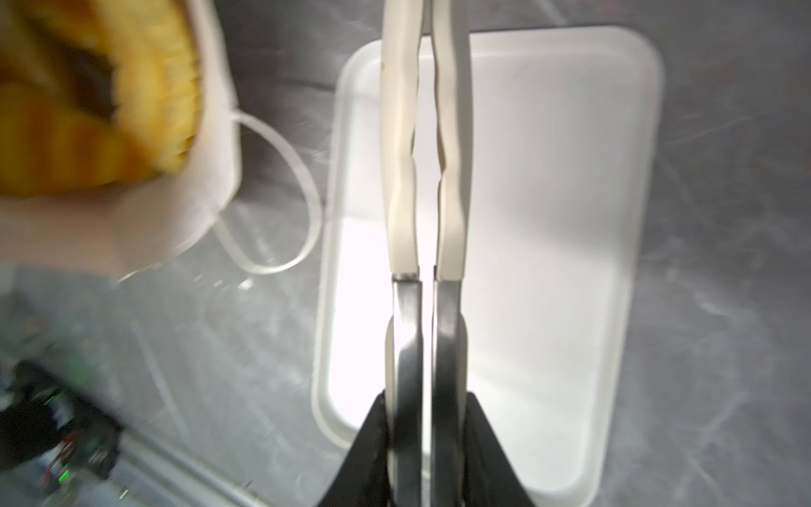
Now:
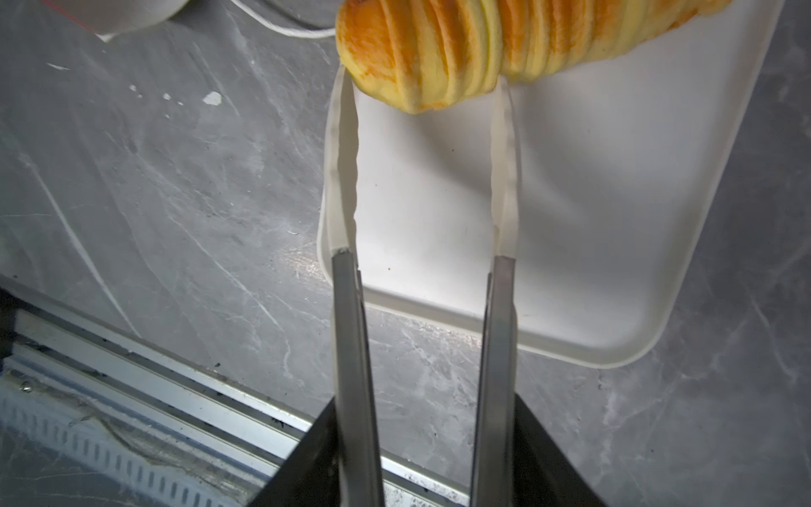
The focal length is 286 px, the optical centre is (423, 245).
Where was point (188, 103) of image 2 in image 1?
[230, 288]
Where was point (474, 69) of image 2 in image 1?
moved
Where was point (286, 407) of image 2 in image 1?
out of view
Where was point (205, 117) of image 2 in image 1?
[241, 297]
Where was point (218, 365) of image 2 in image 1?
[250, 483]
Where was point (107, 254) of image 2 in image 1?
[178, 392]
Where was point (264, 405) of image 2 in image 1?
out of view
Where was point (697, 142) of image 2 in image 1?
[602, 317]
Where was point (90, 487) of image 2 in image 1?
out of view
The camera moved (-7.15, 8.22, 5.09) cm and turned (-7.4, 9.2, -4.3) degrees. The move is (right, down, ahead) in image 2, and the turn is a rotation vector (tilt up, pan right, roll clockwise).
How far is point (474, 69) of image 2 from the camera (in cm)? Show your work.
In image 1: it moved, so can't triangulate
Depth by eye ~ 12.4 cm
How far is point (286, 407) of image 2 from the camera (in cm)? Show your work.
In image 1: out of view, so can't triangulate
Depth by eye ~ 22.5 cm
